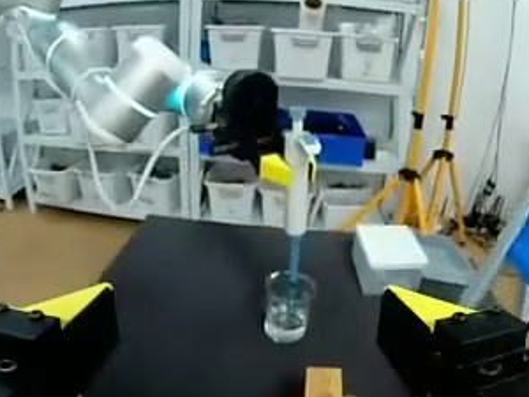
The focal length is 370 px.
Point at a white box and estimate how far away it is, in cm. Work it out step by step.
Position in the image: (300, 48)
Edge pixels: (275, 51), (329, 57)
Size in pixels = √((329 − 275)² + (57 − 51)²) = 54 px
True size ≈ 25.6 cm
Depth = focal length × true size ÷ size in pixels = 370 × 25.6 ÷ 54 = 175.4 cm
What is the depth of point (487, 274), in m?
0.321
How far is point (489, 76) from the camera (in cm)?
209.0
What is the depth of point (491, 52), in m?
2.042
